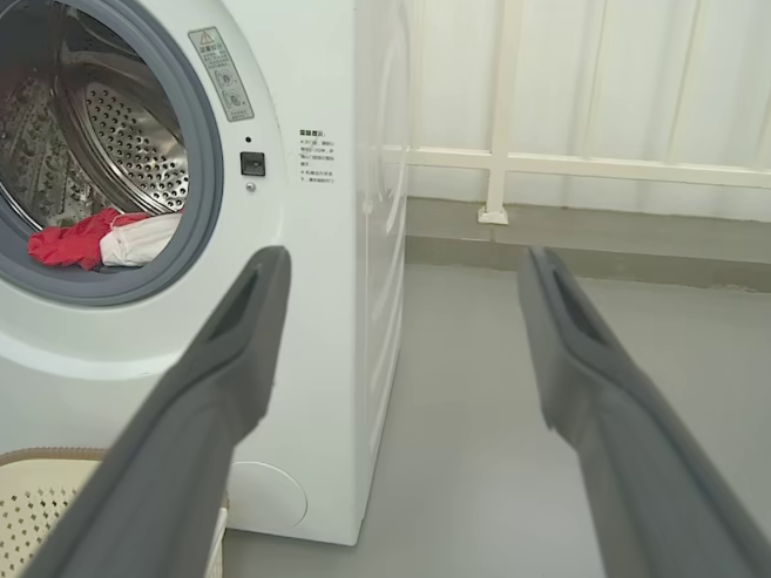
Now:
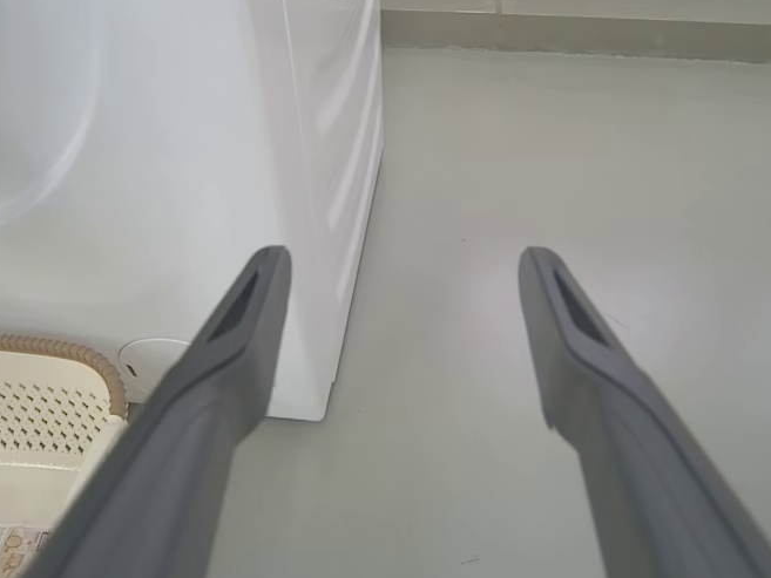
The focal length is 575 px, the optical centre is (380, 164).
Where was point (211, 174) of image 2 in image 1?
[314, 339]
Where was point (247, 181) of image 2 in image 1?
[334, 345]
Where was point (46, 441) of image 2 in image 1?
hidden
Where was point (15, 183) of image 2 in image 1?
[184, 341]
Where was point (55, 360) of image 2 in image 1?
hidden
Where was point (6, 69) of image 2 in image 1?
[206, 273]
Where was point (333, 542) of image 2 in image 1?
out of view
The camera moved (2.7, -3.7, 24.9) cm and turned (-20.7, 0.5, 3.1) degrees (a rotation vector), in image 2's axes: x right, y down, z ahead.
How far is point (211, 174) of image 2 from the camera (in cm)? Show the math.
Match in image 1: (314, 339)
Lens distortion: small
Without the rotation = (314, 339) rotated by (20.7, -0.5, -3.1) degrees = (315, 130)
Parallax in x = 315 - 211 = 104 px
Pixels from centre = 315 - 380 = -65 px
Depth = (focal length * move right - pixels from centre * move ahead) / parallax = (575 * 2.7 - (-65) * 24.9) / 104 = (1552.5 - (-1618.5)) / 104 = 3171 / 104 = 30.5 cm
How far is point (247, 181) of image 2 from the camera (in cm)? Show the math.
Match in image 1: (334, 345)
Lens distortion: small
Without the rotation = (334, 345) rotated by (20.7, -0.5, -3.1) degrees = (335, 134)
Parallax in x = 335 - 247 = 88 px
Pixels from centre = 335 - 380 = -45 px
Depth = (focal length * move right - pixels from centre * move ahead) / parallax = (575 * 2.7 - (-45) * 24.9) / 88 = (1552.5 - (-1120.5)) / 88 = 2673 / 88 = 30.4 cm
